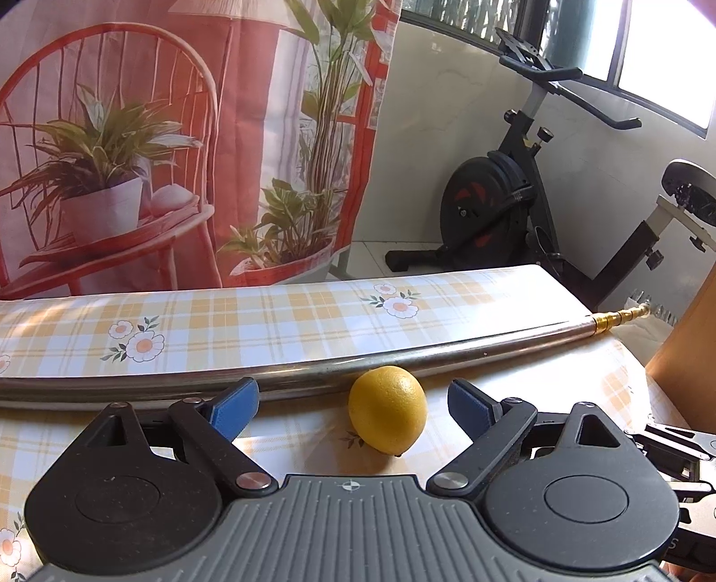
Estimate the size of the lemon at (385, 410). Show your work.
Actual size: about 5.5 cm
Edge pixels: (359, 437), (417, 379)
Size in the image = sqrt((417 - 359)^2 + (437 - 379)^2) = 82 px
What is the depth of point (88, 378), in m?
0.189
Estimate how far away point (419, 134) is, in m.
1.208
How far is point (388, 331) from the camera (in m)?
0.333
